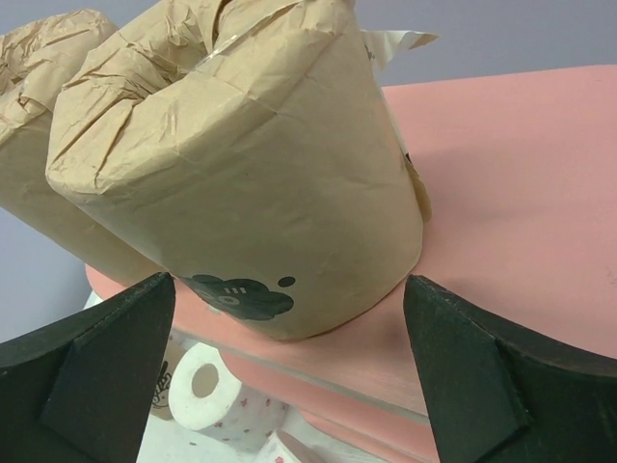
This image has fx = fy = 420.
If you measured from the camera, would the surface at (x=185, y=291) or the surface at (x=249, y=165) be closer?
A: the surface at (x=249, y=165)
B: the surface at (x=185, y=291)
A

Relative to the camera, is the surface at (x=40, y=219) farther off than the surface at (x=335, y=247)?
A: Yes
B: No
A

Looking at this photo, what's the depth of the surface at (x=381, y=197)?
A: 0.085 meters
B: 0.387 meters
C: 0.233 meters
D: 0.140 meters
D

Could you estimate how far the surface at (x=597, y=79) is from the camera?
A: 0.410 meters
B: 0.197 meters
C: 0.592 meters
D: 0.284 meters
B

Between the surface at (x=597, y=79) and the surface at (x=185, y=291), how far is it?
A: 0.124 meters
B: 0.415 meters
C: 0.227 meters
C

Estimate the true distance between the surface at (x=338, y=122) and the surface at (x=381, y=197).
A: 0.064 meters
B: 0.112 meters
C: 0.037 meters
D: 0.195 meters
C

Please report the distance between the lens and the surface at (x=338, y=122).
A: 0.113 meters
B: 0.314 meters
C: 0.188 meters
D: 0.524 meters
A

